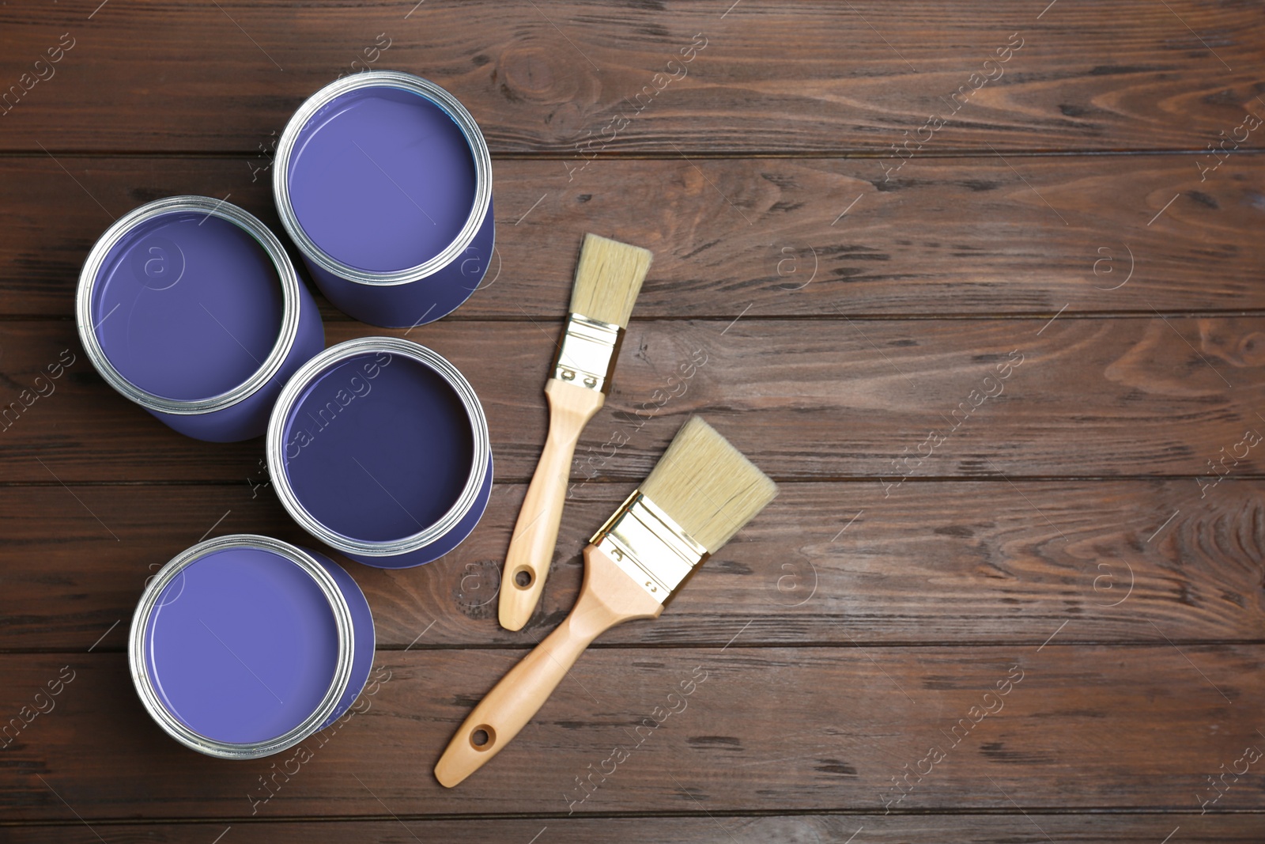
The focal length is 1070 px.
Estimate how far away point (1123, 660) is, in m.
0.591
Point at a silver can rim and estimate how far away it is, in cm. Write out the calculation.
Position in the image: (242, 747)
Opposite edges: (138, 694), (345, 600)
Span in the image = √((345 - 138)² + (694 - 600)²) = 227 px
Actual span ≈ 10.7 cm
Distance = focal length · actual span / span in the image = 1070 · 10.7 / 227 = 50.4 cm
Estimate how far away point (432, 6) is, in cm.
60.4
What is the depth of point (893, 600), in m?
0.585
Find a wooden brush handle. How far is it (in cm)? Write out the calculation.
Position in the image: (543, 502)
Opposite edges: (510, 629), (575, 386)
Span in the image = √((575 - 510)² + (629 - 386)²) = 252 px
Actual span ≈ 13.4 cm
Distance = focal length · actual span / span in the image = 1070 · 13.4 / 252 = 56.9 cm
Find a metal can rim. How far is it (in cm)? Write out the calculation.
Position in the image: (221, 214)
Opposite edges: (77, 323), (297, 285)
Span in the image = √((297 - 77)² + (323 - 285)²) = 223 px
Actual span ≈ 10.6 cm
Distance = focal length · actual span / span in the image = 1070 · 10.6 / 223 = 50.9 cm
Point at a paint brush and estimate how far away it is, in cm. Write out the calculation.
Position in the image: (572, 409)
Opposite edges: (507, 629), (617, 242)
Span in the image = √((617 - 507)² + (629 - 242)²) = 402 px
Actual span ≈ 21.8 cm
Distance = focal length · actual span / span in the image = 1070 · 21.8 / 402 = 58.0 cm
